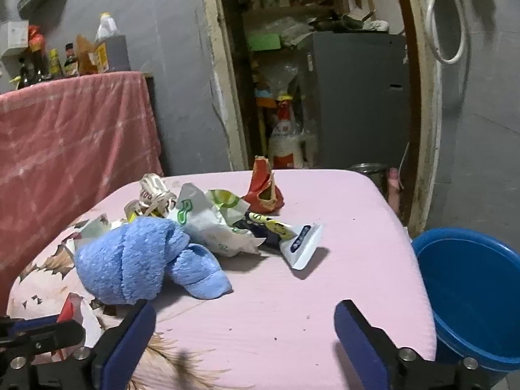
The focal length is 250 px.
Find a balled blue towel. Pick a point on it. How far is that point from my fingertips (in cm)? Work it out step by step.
Where the fingertips would meet: pixel (244, 301), depth ≈ 12.9 cm
Balled blue towel: pixel (123, 267), depth ≈ 15.1 cm
Forward = object depth - fingertip depth = 15.1 - 12.9 = 2.2 cm
Right of the fingertips ≈ -7.9 cm
Down from the fingertips ≈ -1.4 cm
Distance = √(forward² + right² + down²) = √(2.2² + (-7.9)² + (-1.4)²) = 8.3 cm
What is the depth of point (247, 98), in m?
1.405
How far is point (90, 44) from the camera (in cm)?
51.7
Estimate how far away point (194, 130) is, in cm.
77.5
